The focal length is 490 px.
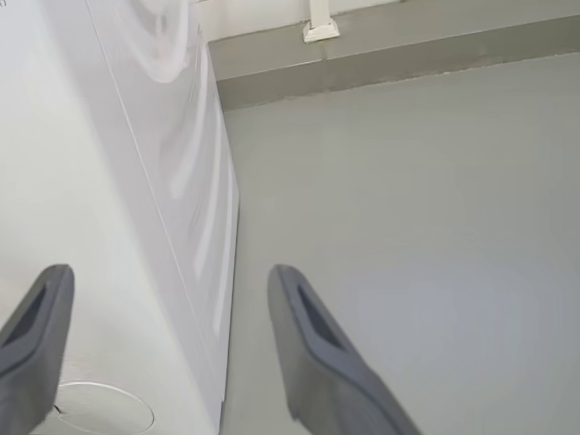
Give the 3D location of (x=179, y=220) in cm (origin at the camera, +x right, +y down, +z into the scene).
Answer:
(-8.9, 0.3, 40.2)

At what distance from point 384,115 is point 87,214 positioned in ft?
2.386

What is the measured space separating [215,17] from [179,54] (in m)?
0.678

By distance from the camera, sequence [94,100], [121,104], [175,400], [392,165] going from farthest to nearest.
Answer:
1. [392,165]
2. [175,400]
3. [121,104]
4. [94,100]

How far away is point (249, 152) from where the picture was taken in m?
0.898

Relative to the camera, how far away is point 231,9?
1.062 m

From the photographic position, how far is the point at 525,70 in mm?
986

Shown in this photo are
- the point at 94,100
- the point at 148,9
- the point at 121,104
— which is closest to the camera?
the point at 94,100

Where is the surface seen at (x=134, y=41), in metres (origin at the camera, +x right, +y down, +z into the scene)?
(-0.105, -0.123, 0.328)

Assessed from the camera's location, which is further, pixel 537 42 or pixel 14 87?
pixel 537 42

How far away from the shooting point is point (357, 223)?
73.0cm

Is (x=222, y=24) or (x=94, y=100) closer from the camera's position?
(x=94, y=100)

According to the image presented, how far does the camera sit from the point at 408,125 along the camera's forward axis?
2.956ft

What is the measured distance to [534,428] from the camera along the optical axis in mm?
500

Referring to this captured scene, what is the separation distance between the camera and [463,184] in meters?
0.770

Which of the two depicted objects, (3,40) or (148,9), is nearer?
(3,40)

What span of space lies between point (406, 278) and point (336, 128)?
0.359 metres

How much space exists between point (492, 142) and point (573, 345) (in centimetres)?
36.2

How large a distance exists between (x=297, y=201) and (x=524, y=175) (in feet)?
0.984

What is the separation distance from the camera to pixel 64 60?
228mm

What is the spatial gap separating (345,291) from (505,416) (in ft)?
0.657

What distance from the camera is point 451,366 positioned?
55.4 centimetres

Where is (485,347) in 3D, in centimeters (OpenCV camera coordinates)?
(19.0, 13.0, 56.9)
